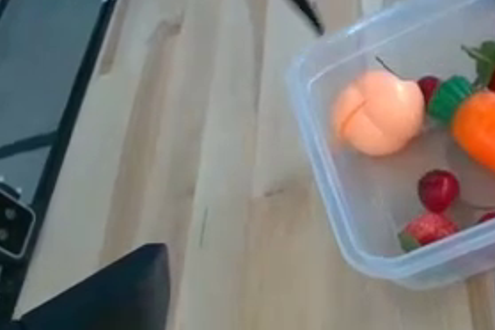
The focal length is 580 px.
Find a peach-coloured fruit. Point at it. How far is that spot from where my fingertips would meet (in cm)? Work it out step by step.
Where the fingertips would meet: at (351, 270), depth ≈ 10.9 cm
Peach-coloured fruit: at (378, 114), depth ≈ 33.7 cm
Forward = object depth - fingertip depth = 33.7 - 10.9 = 22.8 cm
Right of the fingertips ≈ 3.8 cm
Down from the fingertips ≈ -5.2 cm
Straight-line distance = √(forward² + right² + down²) = √(22.8² + 3.8² + (-5.2)²) = 23.7 cm
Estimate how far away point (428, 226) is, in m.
0.295
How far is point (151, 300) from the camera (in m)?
0.093
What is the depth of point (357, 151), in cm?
37.3
